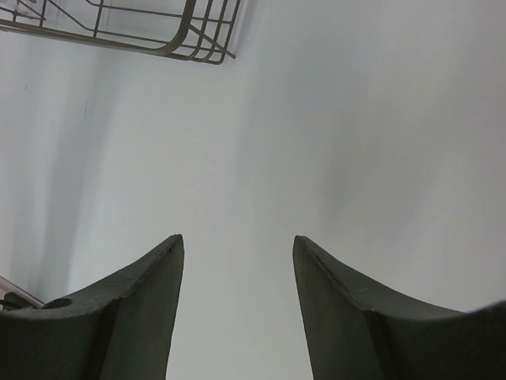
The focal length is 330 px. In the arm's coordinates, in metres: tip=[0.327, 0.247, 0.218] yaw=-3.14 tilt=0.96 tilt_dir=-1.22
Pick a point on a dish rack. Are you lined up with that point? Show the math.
Dish rack: at (183, 29)
Where the gripper would land if lowered straight down: (327, 220)
Error right in the image ≈ -0.090 m
Error up in the image ≈ 0.155 m
Image right, in the arm's axes = (cos(yaw), sin(yaw)) = (cos(-3.14), sin(-3.14)) = (-1.000, -0.002)
Image up, in the arm's axes = (-sin(yaw), cos(yaw)) = (0.002, -1.000)
Move = error right × image right + error up × image up = -0.090 × (-1.000, -0.002) + 0.155 × (0.002, -1.000) = (0.090, -0.155) m
Target = tip + move = (0.327, 0.247) + (0.090, -0.155) = (0.417, 0.092) m
Distance to move = √(0.090² + (-0.155)²) = 0.179 m
Lined up (within 0.02 m)? 0.179 ≥ 0.02, so no
